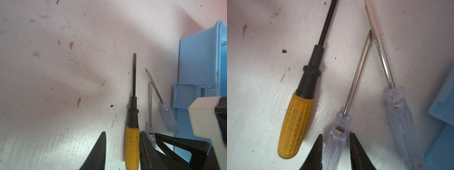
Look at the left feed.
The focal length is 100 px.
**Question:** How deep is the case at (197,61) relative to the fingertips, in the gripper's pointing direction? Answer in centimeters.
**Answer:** 13.0 centimeters

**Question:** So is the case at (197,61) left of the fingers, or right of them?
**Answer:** right

